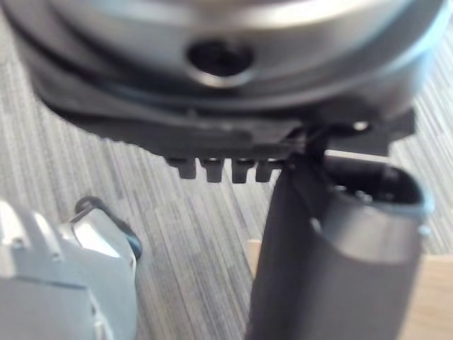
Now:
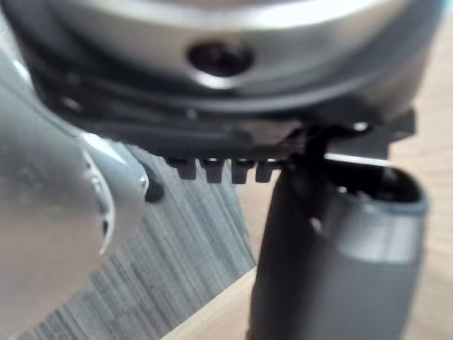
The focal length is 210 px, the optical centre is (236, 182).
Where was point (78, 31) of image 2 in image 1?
on the gripper
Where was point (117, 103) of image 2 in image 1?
on the gripper
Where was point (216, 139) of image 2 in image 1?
on the gripper
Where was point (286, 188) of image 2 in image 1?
on the gripper
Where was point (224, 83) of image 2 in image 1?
moved
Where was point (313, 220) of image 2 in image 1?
on the gripper
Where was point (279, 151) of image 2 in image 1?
on the gripper
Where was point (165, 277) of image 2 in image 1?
out of view
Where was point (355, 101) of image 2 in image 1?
on the gripper
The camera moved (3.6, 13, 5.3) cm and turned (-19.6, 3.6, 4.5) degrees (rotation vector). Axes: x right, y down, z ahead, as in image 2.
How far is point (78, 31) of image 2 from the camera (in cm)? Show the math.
Match in image 1: it moves with the camera, so can't triangulate
Estimated depth ≈ 4.0 cm
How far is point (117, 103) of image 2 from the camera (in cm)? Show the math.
Match in image 1: it moves with the camera, so can't triangulate
Estimated depth ≈ 4.8 cm
